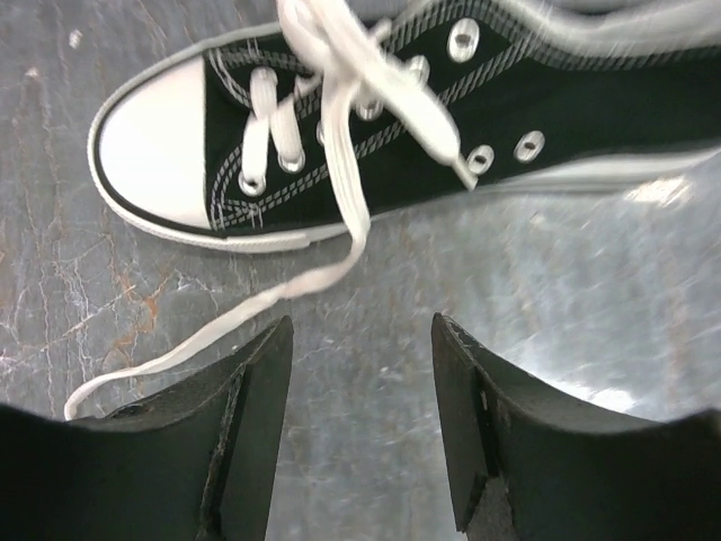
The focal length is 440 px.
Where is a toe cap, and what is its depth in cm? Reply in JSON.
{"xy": [151, 138], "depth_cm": 16.5}
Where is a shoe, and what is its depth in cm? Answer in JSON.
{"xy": [564, 100], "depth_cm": 14.5}
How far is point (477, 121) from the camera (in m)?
0.149
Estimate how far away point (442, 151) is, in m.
0.141
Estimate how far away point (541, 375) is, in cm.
19.2
